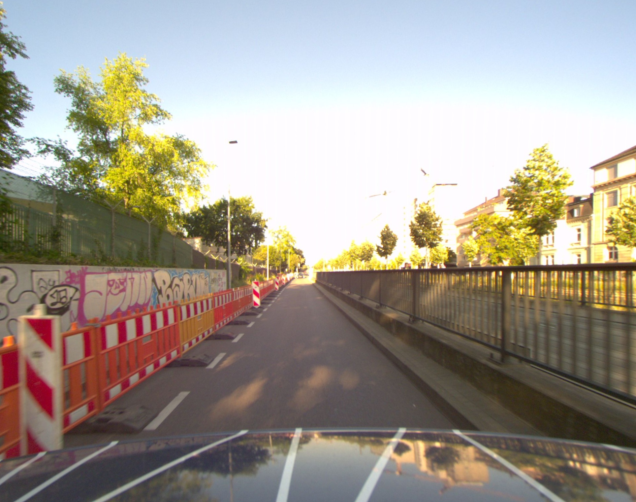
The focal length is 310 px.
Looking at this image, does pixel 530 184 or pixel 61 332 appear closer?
pixel 61 332

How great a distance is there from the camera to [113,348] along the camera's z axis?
10.9 feet

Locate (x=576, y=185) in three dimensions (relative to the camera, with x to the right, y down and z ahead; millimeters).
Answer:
(8857, -2197, 11428)

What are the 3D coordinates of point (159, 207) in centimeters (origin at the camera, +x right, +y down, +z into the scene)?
(-1724, -467, 3252)

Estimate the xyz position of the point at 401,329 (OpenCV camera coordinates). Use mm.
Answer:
(1556, 1506, 5829)

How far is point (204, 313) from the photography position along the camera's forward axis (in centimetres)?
666

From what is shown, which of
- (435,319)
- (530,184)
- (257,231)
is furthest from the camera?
(257,231)

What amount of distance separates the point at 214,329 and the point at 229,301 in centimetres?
175

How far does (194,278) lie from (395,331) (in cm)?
1010

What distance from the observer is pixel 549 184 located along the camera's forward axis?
11848 millimetres

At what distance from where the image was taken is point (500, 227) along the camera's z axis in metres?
62.9

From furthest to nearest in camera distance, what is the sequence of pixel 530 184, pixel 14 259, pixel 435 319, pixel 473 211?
1. pixel 473 211
2. pixel 530 184
3. pixel 14 259
4. pixel 435 319

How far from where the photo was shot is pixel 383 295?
7.70 m

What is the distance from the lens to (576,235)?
50364mm

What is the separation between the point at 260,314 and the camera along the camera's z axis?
12.2 m

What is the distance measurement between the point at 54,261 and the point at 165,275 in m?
3.40

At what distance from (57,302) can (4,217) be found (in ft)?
8.11

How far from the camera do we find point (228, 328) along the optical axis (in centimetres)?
904

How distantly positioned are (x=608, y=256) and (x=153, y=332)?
194 ft

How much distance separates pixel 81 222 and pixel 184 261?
7.85m

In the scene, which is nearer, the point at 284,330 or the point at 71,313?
the point at 71,313

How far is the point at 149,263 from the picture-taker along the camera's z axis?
12674 millimetres

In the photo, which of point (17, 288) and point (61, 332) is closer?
point (17, 288)
